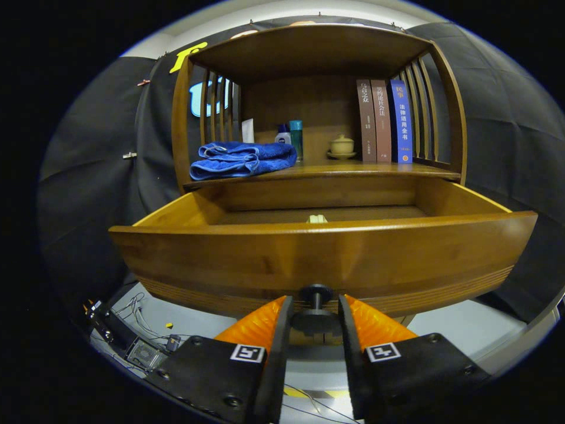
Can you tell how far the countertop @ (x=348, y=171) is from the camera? 28.8 cm.
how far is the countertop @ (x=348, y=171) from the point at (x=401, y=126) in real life 24.5 cm.
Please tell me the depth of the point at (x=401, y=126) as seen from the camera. 35.4 cm.
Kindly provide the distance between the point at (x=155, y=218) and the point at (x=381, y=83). 58.3 cm.
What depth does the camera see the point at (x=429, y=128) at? 32.4 cm.
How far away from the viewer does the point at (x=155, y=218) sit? 25.4 cm.
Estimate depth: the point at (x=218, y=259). 16.9 cm.
